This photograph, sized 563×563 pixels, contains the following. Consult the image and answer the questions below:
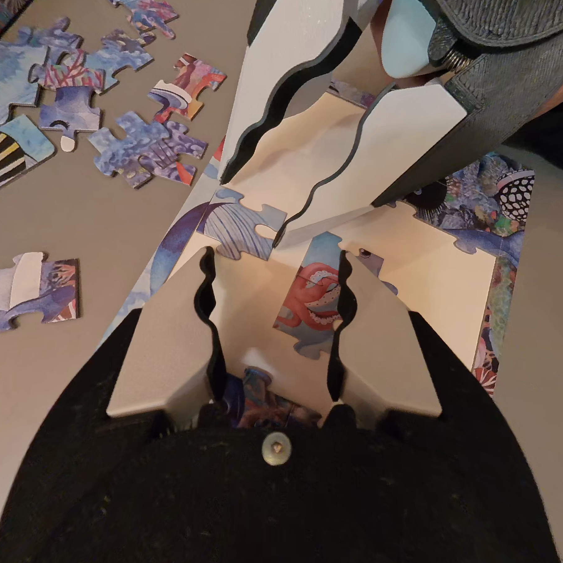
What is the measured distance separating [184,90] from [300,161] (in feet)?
0.311

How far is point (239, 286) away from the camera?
149 mm

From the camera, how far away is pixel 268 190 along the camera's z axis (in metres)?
0.164

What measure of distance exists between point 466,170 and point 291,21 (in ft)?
0.537

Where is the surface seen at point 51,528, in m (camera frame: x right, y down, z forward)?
(-0.040, 0.042, 0.044)

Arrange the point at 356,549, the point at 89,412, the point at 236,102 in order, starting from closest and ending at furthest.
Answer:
the point at 356,549 → the point at 89,412 → the point at 236,102

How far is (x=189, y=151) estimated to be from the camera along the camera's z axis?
0.163 metres

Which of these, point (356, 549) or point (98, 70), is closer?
point (356, 549)

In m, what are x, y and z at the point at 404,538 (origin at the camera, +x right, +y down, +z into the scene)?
(0.019, 0.040, 0.041)

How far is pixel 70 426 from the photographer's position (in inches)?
2.26

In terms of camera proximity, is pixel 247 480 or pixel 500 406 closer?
pixel 247 480

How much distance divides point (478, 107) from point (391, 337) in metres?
0.077

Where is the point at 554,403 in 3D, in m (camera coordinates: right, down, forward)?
(0.167, 0.074, 0.155)

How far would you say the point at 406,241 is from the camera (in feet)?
0.548

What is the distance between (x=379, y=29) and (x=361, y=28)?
0.017m

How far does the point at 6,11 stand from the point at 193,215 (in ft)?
0.620

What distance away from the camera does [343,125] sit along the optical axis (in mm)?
181

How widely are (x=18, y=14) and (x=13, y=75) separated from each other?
55 mm

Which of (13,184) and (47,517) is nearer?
(47,517)

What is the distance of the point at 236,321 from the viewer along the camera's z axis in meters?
0.145

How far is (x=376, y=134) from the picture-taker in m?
0.093

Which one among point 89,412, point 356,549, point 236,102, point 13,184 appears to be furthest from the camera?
point 13,184

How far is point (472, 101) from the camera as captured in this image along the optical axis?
0.254ft
